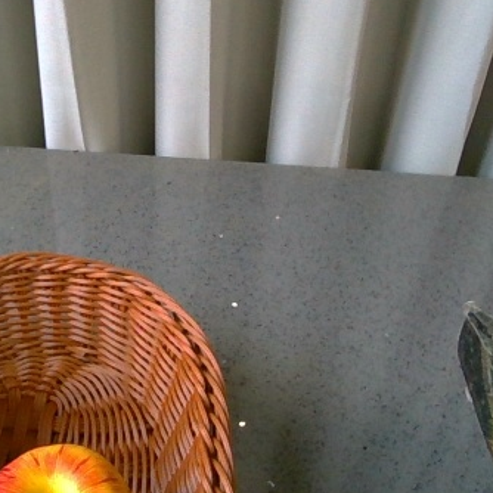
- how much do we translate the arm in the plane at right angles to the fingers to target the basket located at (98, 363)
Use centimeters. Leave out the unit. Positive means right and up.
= -5.1, -22.1
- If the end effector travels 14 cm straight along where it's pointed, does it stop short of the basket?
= yes
